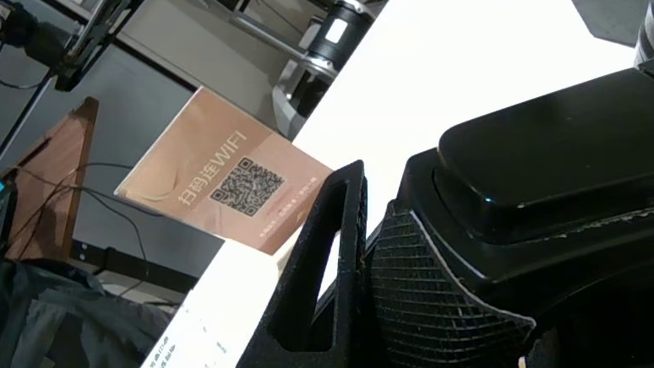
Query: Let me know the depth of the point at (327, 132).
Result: Approximately 56.2 cm
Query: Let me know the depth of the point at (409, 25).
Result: Approximately 53.8 cm
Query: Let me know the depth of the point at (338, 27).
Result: Approximately 129.9 cm
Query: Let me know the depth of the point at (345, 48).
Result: Approximately 129.3 cm
